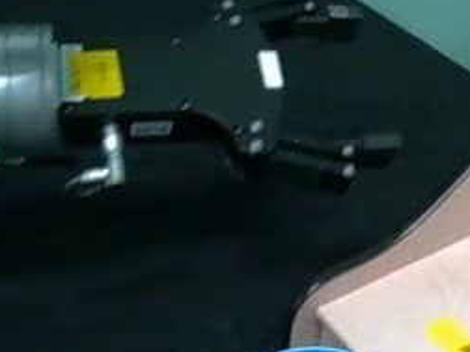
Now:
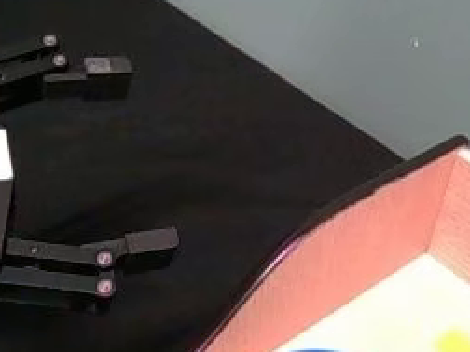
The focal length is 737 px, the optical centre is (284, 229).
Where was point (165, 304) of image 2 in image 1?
[352, 226]
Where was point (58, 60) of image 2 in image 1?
[308, 5]
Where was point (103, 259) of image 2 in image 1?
[346, 151]
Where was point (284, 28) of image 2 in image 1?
[450, 11]
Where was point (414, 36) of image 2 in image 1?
out of view
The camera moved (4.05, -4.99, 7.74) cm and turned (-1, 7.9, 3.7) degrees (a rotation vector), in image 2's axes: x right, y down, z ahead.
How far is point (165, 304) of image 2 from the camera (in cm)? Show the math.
Match in image 1: (352, 226)
Lens distortion: small
Corrected for the turn = (352, 226) rotated by (1, -7.9, -3.7) degrees = (249, 212)
Shift in y = 212 − 304 = -92 px
Pixels from centre = 212 − 229 = -17 px
Depth = (focal length × move down − pixels from centre × move ahead) / shift = (737 × (-4.99) − (-17) × 7.74) / (-92) = (-3677.63 − (-131.58)) / (-92) = -3546.05 / (-92) = 38.5 cm
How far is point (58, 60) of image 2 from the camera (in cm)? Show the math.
Match in image 1: (308, 5)
Lens distortion: small
Corrected for the turn = (308, 5) rotated by (1, -7.9, -3.7) degrees = (191, -8)
Shift in x = 191 − 58 = 133 px
Pixels from centre = 191 − 284 = -93 px
Depth = (focal length × move right − pixels from centre × move ahead) / shift = (737 × 4.05 − (-93) × 7.74) / 133 = (2984.85 − (-719.82)) / 133 = 3704.67 / 133 = 27.9 cm
